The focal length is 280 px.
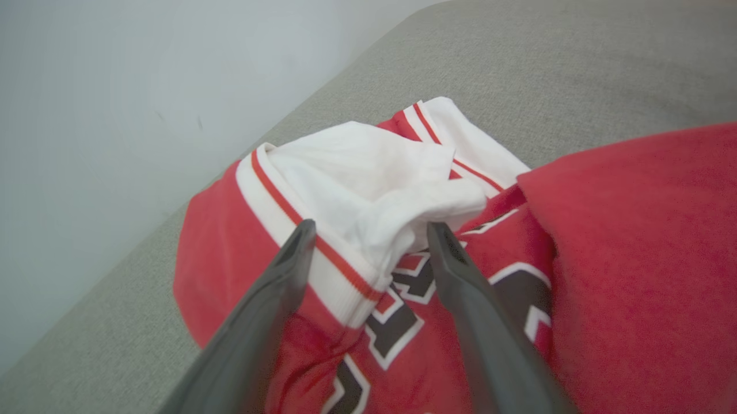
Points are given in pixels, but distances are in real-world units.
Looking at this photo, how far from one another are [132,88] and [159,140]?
0.064 m

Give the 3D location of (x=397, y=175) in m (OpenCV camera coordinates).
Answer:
(0.016, -0.012, 0.140)

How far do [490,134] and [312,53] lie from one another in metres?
0.400

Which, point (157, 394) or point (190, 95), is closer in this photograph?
point (157, 394)

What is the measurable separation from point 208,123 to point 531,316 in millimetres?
431

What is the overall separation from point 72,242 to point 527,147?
46.0 centimetres

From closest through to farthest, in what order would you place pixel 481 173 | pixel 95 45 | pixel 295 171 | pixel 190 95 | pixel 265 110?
pixel 295 171 → pixel 481 173 → pixel 95 45 → pixel 190 95 → pixel 265 110

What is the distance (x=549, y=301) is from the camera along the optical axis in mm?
71

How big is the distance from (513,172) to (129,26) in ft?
1.332

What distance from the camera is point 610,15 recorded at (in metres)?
0.271

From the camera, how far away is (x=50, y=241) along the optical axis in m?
0.287

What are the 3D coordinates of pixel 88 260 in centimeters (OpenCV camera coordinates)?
(-32.7, 7.2, 31.8)

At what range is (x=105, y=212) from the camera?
0.320 meters

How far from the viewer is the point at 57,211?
286 millimetres

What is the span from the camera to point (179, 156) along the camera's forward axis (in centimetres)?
36.8

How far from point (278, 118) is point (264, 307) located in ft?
1.464

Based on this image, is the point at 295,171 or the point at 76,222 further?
the point at 76,222

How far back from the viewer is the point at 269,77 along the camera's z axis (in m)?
0.436

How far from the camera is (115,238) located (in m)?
0.334

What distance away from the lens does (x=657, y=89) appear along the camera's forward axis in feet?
0.602

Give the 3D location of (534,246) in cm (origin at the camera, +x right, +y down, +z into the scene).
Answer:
(5.0, 1.4, 8.2)

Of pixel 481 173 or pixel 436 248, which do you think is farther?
pixel 481 173

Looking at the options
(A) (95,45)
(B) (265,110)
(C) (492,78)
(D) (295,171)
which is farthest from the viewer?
(B) (265,110)
